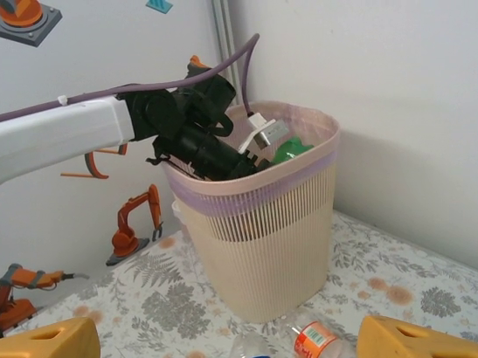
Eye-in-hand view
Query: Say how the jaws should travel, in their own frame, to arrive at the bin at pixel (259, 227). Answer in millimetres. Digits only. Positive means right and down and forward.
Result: (43, 156, 337)
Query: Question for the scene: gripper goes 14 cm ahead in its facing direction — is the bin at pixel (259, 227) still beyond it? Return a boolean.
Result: True
